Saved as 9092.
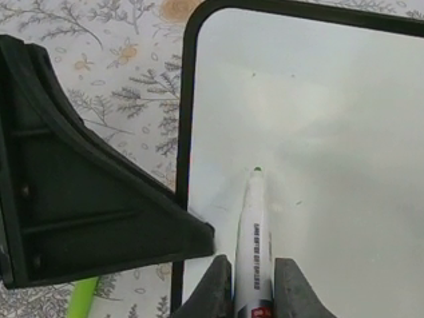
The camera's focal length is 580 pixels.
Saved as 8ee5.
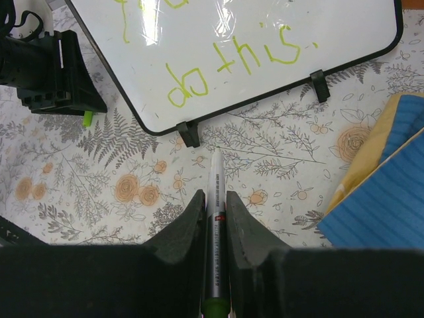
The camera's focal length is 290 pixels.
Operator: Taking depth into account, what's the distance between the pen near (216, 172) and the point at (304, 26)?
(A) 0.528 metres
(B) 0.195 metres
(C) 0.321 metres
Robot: (B) 0.195 metres
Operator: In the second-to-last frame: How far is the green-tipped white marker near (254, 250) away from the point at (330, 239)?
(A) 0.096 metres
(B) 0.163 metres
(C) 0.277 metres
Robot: (A) 0.096 metres
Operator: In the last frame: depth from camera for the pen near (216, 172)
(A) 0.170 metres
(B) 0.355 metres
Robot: (A) 0.170 metres
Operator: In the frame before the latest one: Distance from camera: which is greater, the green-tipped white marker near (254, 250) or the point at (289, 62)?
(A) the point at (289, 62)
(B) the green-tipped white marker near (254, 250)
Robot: (A) the point at (289, 62)
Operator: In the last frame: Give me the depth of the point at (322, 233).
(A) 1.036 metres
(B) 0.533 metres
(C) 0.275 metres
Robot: (C) 0.275 metres
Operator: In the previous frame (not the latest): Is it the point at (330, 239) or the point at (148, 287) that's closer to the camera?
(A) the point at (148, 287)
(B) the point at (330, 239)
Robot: (B) the point at (330, 239)
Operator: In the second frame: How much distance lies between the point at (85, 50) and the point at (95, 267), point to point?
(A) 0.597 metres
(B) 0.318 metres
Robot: (A) 0.597 metres
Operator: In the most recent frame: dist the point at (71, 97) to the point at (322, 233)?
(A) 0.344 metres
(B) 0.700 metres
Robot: (A) 0.344 metres
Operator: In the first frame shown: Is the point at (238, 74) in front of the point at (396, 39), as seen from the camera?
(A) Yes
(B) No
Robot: (B) No
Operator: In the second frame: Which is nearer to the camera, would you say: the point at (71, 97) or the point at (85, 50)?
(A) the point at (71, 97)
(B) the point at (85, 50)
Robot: (A) the point at (71, 97)
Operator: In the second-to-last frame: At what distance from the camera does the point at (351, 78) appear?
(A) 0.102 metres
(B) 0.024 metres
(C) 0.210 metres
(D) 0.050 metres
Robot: (C) 0.210 metres
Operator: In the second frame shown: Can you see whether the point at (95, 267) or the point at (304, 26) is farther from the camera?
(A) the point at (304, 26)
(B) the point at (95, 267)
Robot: (A) the point at (304, 26)
